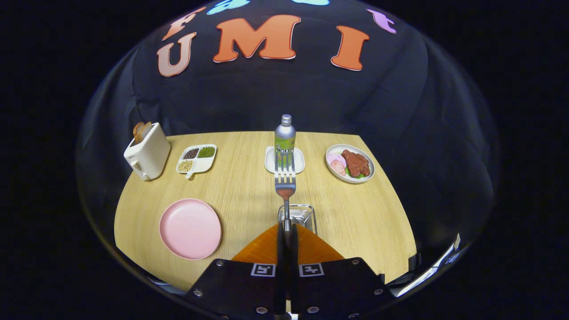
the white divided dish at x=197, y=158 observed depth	47.5 cm.
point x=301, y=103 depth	61.3 cm.
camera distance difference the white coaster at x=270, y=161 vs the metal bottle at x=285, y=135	11.8 cm.
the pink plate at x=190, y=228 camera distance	29.0 cm.
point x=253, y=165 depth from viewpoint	49.2 cm.
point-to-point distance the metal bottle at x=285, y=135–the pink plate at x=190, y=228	39.2 cm.
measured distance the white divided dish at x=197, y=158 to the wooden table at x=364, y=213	60.8 cm.
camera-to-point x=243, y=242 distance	29.5 cm.
